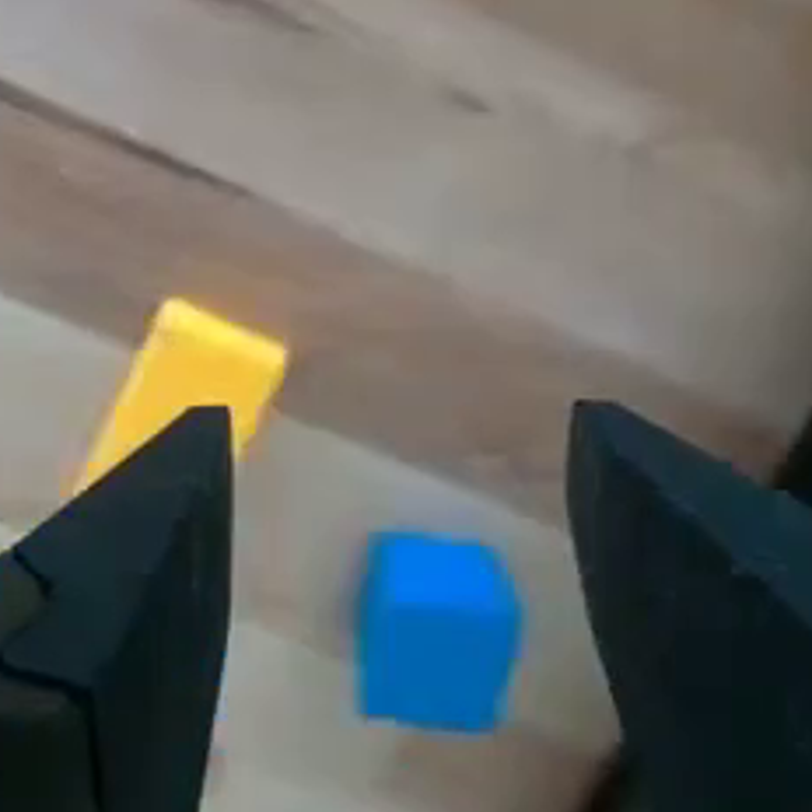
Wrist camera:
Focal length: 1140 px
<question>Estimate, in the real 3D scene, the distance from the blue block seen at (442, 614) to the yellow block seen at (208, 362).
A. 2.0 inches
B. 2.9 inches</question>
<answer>B. 2.9 inches</answer>
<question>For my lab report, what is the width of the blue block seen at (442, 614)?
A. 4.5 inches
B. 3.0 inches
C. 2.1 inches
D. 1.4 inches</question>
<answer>D. 1.4 inches</answer>
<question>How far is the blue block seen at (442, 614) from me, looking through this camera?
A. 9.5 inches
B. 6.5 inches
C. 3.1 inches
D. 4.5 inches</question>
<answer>A. 9.5 inches</answer>
